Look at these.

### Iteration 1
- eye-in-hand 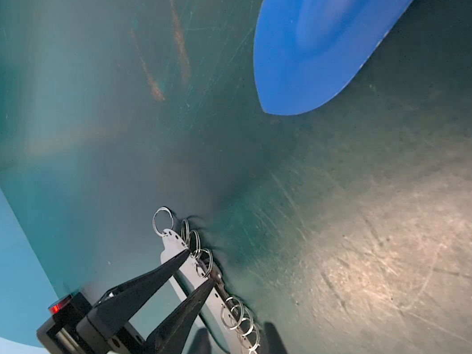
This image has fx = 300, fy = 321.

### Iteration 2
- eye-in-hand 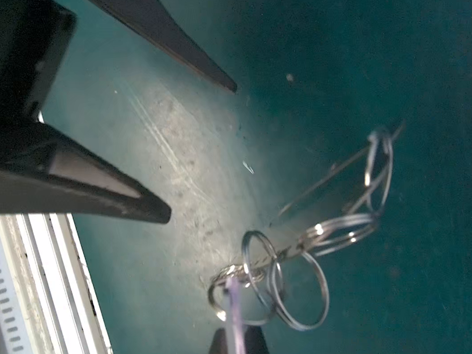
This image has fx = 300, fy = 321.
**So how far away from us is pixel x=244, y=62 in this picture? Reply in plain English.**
25.9 centimeters.

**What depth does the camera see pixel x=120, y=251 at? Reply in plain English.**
Estimated at 30.8 centimeters.

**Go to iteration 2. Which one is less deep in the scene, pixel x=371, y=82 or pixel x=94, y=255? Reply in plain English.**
Pixel x=371, y=82 is in front.

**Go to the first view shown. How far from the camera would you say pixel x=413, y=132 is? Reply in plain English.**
Somewhere near 13.1 centimeters.

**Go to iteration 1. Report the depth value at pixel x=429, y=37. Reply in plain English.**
11.6 centimeters, roughly.

